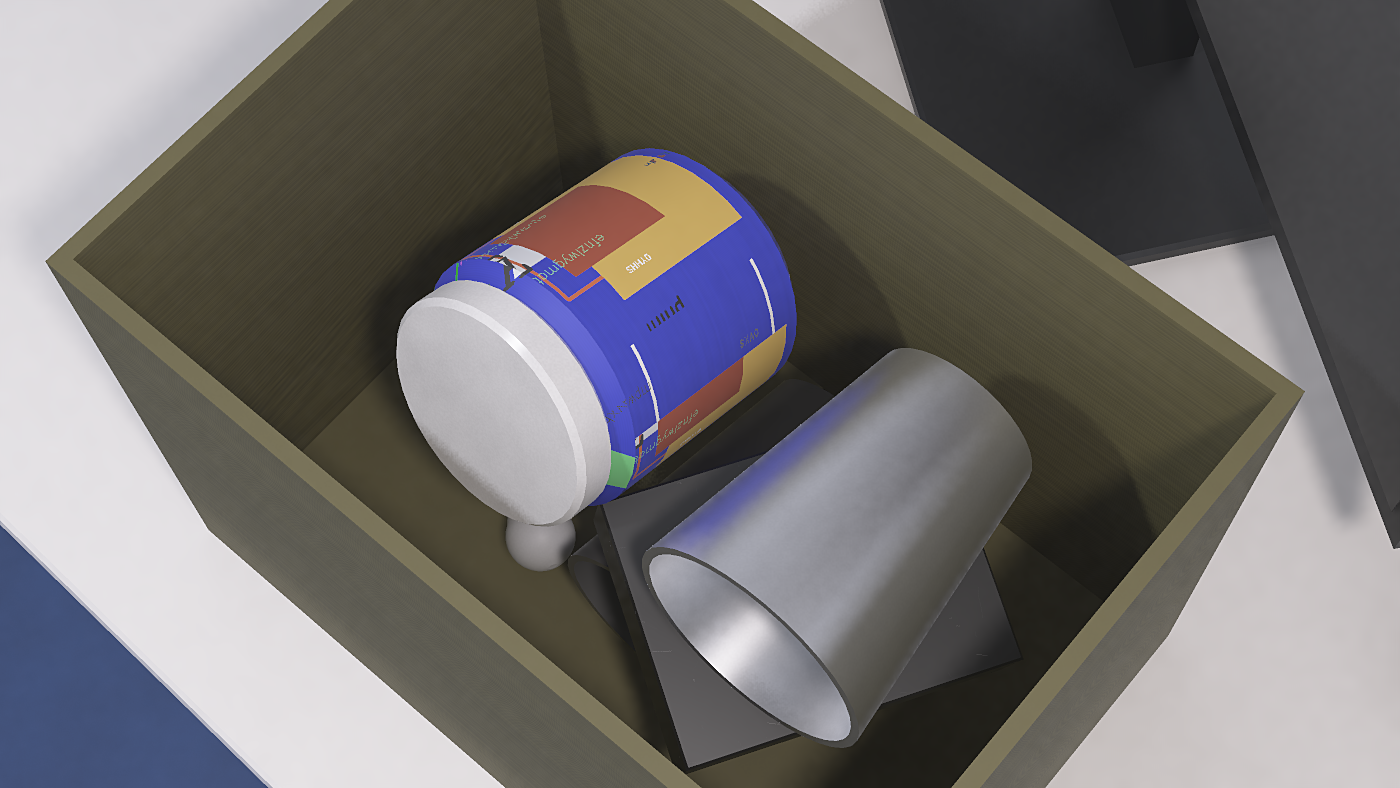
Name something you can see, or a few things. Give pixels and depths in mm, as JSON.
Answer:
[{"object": "jar", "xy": [597, 336], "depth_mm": 667}]

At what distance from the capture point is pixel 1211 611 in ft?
2.734

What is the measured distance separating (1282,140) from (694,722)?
0.270 metres

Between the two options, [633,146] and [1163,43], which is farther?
[1163,43]

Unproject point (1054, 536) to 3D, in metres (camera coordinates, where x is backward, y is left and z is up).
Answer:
(-0.819, -0.129, -0.052)

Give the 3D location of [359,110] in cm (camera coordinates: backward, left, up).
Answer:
(-73.3, 11.1, 9.2)

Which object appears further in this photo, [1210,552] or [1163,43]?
[1163,43]

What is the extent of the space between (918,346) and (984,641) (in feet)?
0.373

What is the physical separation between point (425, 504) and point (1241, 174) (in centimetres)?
34.7

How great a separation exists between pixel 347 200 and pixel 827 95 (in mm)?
179

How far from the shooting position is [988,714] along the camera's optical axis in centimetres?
81.6

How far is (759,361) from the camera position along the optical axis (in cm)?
71.7

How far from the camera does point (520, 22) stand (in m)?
0.785

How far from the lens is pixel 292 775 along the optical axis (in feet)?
2.669

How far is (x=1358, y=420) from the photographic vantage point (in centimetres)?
72.7

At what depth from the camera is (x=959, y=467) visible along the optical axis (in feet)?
2.175

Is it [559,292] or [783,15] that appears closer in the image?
[559,292]

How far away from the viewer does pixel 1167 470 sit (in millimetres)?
713
